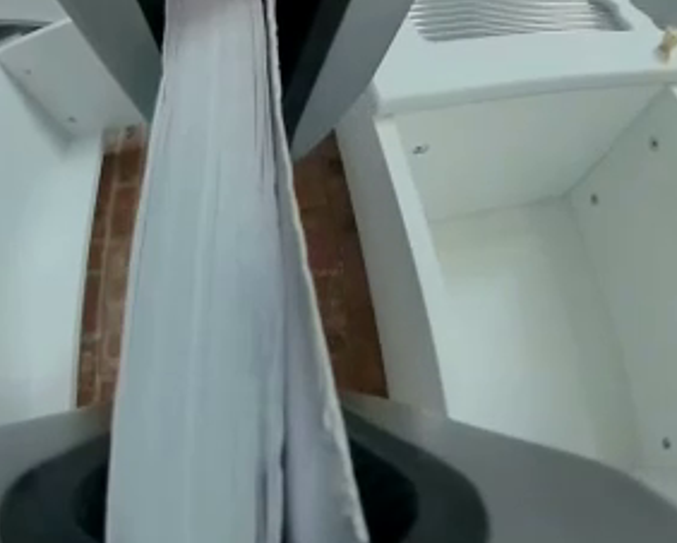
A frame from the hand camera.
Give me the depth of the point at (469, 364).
Roughly 46 cm.
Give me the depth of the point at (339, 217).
Roughly 58 cm.
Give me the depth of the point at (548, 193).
Roughly 49 cm.
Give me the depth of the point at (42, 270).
Roughly 45 cm.
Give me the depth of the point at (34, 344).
Roughly 42 cm.
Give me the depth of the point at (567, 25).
Roughly 29 cm.
